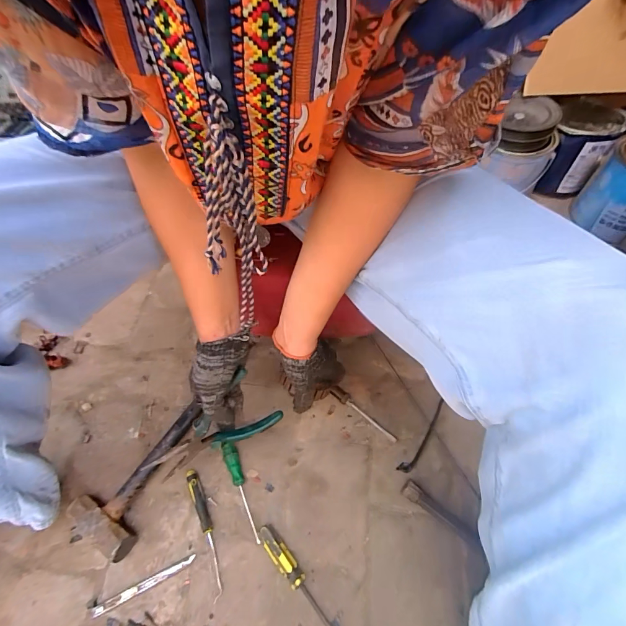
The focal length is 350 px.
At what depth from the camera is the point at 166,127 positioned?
221 mm

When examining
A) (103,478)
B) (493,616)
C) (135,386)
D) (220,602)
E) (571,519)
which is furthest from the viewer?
(135,386)

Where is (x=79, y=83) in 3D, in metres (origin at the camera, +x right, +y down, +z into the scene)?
(-0.147, -0.144, 0.223)

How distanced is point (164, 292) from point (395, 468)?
558 mm

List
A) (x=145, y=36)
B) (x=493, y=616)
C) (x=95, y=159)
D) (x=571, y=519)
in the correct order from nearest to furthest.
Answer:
(x=145, y=36), (x=571, y=519), (x=493, y=616), (x=95, y=159)

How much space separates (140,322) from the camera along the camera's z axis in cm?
71.4

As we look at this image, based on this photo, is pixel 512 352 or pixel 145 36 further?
pixel 512 352

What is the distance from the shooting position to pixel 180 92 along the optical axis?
0.638ft

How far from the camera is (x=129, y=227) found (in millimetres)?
367

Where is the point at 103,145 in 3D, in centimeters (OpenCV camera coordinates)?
(-15.6, -12.5, 26.5)

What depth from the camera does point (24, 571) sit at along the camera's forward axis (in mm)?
488

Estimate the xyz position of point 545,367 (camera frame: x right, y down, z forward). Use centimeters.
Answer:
(14.9, 3.5, 22.7)

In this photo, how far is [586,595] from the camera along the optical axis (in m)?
0.240

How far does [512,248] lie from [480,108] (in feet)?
0.321

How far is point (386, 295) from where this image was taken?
13.60 inches

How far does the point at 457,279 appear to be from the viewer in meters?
0.281

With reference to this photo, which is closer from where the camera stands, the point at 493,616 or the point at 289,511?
the point at 493,616

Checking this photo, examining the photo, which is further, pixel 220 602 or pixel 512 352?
pixel 220 602

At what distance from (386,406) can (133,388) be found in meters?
0.444

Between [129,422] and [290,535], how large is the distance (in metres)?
0.321

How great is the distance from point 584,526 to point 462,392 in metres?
0.107

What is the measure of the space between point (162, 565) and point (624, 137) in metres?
1.095

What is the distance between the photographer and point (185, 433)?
22.52 inches
